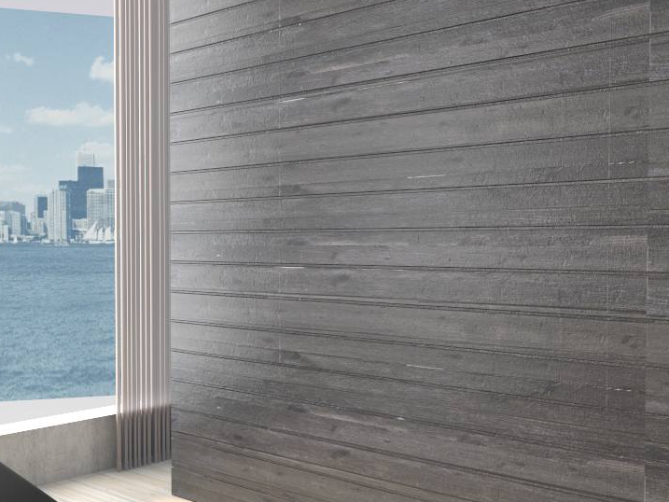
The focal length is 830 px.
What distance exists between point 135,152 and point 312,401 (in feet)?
5.41

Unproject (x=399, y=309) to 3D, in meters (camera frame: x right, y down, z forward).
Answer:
(0.22, 0.19, 2.77)

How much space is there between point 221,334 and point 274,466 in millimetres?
565

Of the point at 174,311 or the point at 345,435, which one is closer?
the point at 345,435

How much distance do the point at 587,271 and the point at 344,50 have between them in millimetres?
1151

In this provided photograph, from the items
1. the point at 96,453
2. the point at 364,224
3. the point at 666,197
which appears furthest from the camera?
the point at 96,453

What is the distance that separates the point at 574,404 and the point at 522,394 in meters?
0.15

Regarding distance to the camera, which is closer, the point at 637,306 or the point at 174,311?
the point at 637,306

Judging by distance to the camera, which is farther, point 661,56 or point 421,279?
point 421,279

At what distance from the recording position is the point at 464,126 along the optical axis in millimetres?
2609

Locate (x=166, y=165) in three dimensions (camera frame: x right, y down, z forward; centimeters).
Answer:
(-83, -42, 408)

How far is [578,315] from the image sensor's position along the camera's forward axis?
7.83 feet

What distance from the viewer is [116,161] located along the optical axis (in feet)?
12.6

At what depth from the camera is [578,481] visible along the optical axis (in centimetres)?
238

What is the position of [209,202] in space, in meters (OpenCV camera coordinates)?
(-0.51, -0.20, 3.37)

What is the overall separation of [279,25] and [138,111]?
44.4 inches

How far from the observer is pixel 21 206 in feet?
100

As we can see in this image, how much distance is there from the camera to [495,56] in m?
2.54

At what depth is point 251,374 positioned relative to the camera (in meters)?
3.21

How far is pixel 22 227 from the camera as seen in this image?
30.6 m

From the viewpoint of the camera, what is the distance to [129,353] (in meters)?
3.91

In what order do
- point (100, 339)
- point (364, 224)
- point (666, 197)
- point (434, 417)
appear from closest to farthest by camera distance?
1. point (666, 197)
2. point (434, 417)
3. point (364, 224)
4. point (100, 339)

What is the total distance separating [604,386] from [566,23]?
40.4 inches
